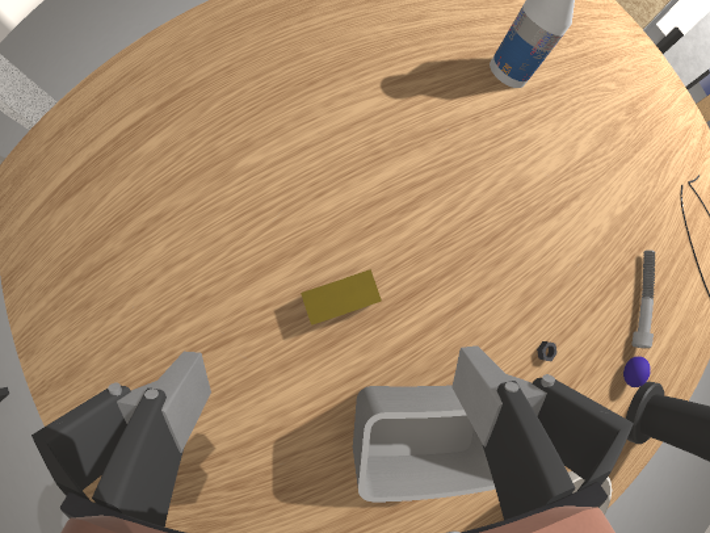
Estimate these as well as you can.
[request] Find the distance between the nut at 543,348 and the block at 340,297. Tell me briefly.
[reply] Measured point to point, the nut at 543,348 and the block at 340,297 are 21.4 cm apart.
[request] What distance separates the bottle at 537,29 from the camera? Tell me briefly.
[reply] The depth of the bottle at 537,29 is 22.1 cm.
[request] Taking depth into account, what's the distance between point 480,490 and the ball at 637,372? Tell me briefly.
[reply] Measured in 3D, the distance from point 480,490 to the ball at 637,372 is 25.8 cm.
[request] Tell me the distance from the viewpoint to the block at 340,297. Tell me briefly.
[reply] In this image, the depth of the block at 340,297 is roughly 24.5 cm.
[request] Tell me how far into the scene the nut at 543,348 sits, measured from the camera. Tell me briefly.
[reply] Along the camera's viewing axis, the nut at 543,348 is 26.7 cm out.
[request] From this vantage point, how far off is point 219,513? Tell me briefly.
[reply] Relative to the camera, point 219,513 sits at a depth of 23.0 cm.
